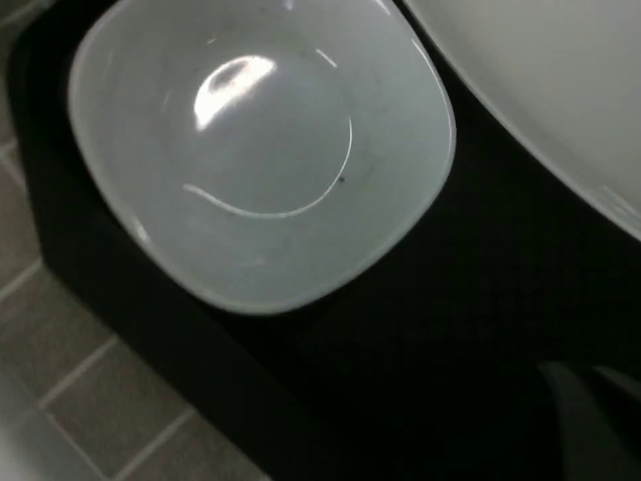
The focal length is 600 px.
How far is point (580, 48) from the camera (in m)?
0.28
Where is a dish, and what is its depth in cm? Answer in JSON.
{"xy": [257, 154], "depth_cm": 24.0}
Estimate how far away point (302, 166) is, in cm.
24.3
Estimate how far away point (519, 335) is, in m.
0.26
